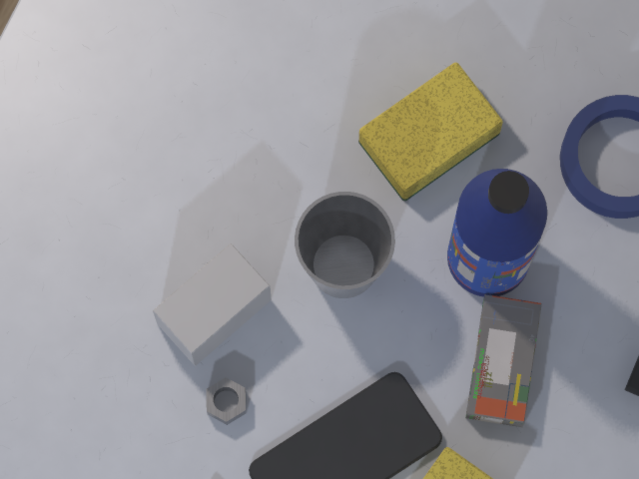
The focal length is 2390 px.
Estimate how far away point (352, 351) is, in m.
1.983
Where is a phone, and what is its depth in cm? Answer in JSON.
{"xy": [357, 438], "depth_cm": 195.8}
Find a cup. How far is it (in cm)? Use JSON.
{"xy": [344, 242], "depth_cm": 200.1}
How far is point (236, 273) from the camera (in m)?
1.940
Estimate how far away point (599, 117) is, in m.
2.013
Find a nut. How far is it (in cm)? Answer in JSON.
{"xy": [223, 387], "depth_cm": 196.1}
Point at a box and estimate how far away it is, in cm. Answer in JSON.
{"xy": [503, 360], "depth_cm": 195.9}
